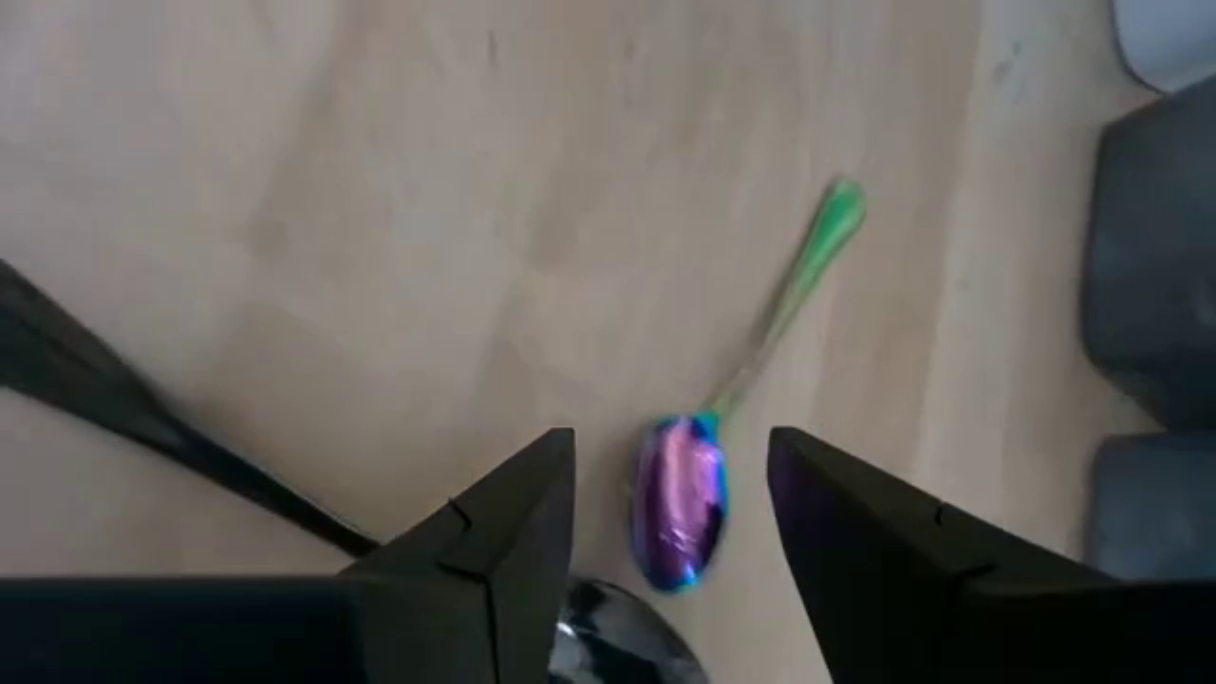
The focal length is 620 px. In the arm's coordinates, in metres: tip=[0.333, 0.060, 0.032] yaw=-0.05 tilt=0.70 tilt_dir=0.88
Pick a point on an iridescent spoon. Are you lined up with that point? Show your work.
Iridescent spoon: pixel (677, 510)
Going straight down, the gripper lands at: (591, 452)
Error right in the picture: about 0.014 m
Error up in the picture: about -0.012 m
Picture right, in the arm's axes = (cos(yaw), sin(yaw)) = (cos(-0.05), sin(-0.05)) = (0.999, -0.050)
Picture up, in the arm's axes = (-sin(yaw), cos(yaw)) = (0.050, 0.999)
Move = error right * picture right + error up * picture up = 0.014 * (0.999, -0.050) + (-0.012) * (0.050, 0.999) = (0.013, -0.013) m
New position = tip + move = (0.333, 0.060) + (0.013, -0.013) = (0.346, 0.047) m
Distance to move = sqrt(0.013^2 + (-0.013)^2) = 0.018 m
Lined up (within 0.02 m)? 0.018 < 0.02, so yes
